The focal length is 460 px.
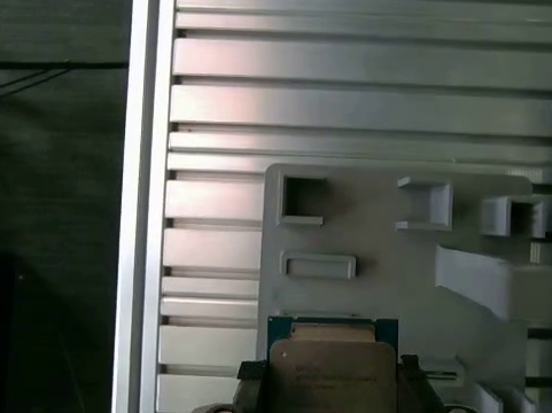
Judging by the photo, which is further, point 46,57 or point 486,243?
point 46,57

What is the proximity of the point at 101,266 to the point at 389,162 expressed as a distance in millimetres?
1067

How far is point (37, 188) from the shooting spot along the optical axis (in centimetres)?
128.2

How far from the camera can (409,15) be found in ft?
1.23

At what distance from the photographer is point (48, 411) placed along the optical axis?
1257mm

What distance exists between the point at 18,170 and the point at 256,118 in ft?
3.75

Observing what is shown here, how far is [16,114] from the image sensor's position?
1295mm

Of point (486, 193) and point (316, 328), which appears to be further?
point (486, 193)

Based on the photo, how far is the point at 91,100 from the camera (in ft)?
4.20

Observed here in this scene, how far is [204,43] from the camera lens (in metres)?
0.39

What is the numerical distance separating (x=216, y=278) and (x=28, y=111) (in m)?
1.16

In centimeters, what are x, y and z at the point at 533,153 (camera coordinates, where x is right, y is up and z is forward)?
(21.4, 4.4, 36.4)

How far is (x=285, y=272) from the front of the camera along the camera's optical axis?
35.5cm

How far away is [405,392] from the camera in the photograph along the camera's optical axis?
13.7 cm

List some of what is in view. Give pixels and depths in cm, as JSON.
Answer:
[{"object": "cpu", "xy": [329, 403], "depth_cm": 15.0}, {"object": "grey fixture plate", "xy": [352, 218], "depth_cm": 36.5}]

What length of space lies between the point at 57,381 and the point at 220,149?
3.767ft

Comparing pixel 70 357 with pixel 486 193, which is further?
pixel 70 357

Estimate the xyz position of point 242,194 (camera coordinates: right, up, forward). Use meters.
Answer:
(-0.027, 0.010, 0.379)
